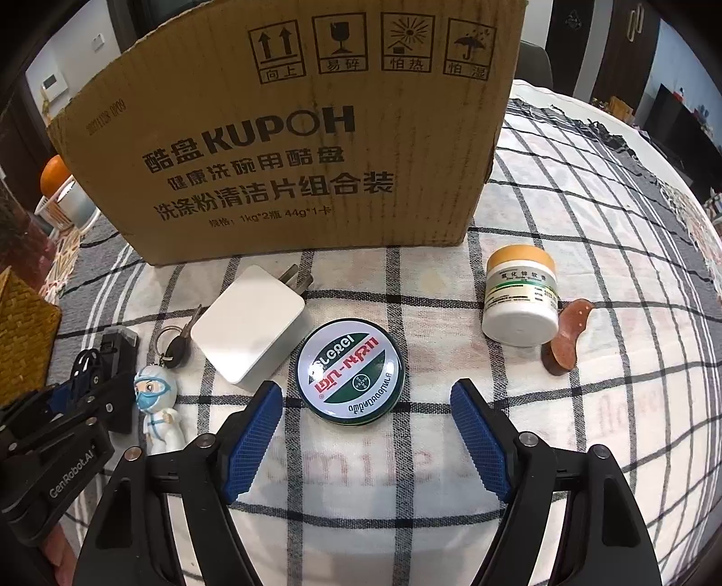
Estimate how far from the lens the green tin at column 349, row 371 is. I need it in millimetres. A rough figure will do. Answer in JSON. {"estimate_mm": 115}
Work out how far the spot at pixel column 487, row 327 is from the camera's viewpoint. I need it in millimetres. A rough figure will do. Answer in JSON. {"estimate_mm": 126}
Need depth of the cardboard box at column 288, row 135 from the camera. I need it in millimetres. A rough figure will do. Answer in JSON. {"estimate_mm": 90}
